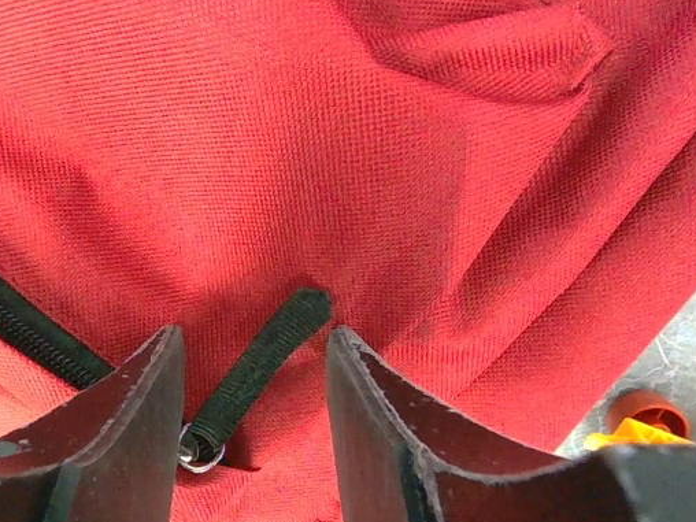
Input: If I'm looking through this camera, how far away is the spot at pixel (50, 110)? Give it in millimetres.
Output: 125
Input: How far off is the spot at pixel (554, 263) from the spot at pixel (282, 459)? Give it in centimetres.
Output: 8.9
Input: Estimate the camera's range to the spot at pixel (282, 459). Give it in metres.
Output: 0.166
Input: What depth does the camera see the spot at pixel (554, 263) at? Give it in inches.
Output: 6.1
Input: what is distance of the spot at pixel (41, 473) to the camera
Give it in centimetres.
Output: 5.2
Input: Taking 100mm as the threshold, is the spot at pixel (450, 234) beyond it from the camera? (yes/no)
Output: yes
